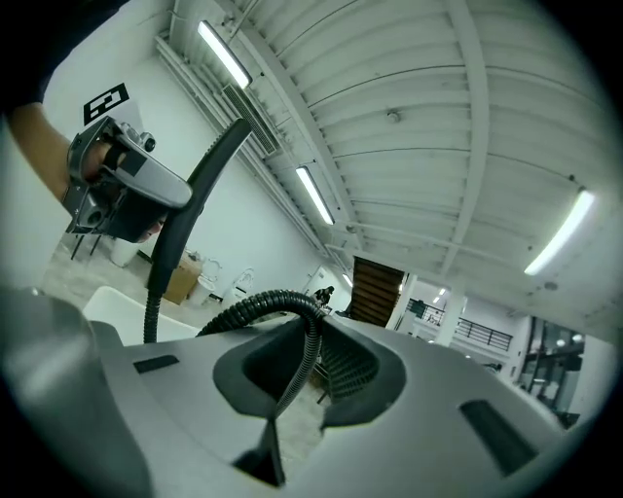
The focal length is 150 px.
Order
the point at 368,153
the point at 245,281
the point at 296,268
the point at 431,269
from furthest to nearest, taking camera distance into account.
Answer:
the point at 296,268 > the point at 245,281 > the point at 431,269 > the point at 368,153

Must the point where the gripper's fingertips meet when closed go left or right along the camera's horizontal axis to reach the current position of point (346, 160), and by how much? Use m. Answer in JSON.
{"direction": "right", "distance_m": 0.430}

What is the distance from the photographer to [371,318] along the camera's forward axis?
3.85m

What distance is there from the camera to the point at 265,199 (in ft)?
9.70

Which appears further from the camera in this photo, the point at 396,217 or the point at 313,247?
the point at 313,247

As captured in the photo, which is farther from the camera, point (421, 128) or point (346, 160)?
point (346, 160)

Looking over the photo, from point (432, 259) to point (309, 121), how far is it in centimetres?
280.9

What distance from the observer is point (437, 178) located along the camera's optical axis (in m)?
1.18

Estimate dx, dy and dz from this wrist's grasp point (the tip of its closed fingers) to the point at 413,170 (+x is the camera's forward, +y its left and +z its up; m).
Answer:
(1.188, -1.079, 0.874)

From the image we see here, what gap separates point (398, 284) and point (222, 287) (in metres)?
3.82

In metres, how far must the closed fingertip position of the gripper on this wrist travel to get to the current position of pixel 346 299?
7.08

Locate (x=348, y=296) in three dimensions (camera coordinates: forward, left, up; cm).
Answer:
(645.8, -159.7, -225.3)

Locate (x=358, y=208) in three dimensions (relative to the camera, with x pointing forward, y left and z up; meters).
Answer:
(2.365, -0.764, 0.647)

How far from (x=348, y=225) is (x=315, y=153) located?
122.4cm

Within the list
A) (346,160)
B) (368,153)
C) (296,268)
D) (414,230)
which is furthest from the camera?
(296,268)

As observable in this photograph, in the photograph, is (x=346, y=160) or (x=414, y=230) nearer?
(x=346, y=160)

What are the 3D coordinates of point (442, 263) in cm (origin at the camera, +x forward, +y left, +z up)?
(204.5, -222.3, -27.5)

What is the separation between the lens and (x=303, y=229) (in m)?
3.49

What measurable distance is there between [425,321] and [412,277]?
18.104 feet

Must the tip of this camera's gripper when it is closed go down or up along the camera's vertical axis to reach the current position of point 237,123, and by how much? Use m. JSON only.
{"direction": "up", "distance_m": 0.205}

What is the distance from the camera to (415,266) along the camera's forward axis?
2418 millimetres

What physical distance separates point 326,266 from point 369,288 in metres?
1.72

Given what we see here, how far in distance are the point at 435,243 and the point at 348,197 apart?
153.6 cm

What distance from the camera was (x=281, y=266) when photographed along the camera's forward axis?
3695 mm

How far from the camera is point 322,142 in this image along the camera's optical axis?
1.60 m

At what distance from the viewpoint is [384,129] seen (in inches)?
44.19

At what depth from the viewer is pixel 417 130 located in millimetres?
947
